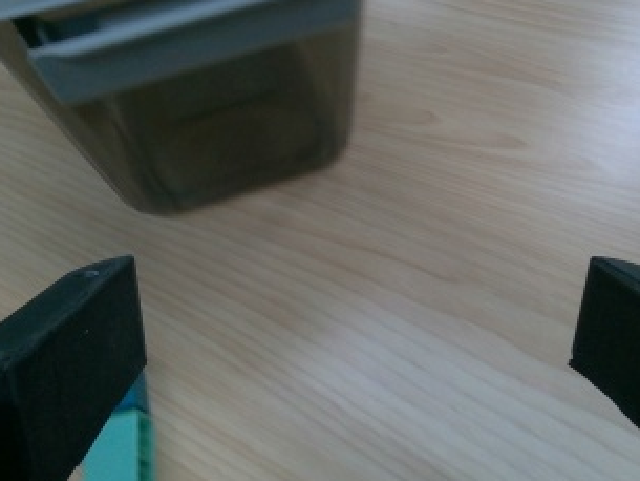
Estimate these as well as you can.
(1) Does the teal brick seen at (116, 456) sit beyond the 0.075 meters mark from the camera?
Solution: yep
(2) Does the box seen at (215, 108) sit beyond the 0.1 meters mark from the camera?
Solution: yep
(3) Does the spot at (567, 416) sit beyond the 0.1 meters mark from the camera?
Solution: yep
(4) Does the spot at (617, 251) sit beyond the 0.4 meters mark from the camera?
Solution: nope
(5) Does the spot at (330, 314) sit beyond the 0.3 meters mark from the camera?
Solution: nope
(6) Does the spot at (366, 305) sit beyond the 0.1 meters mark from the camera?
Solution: yep
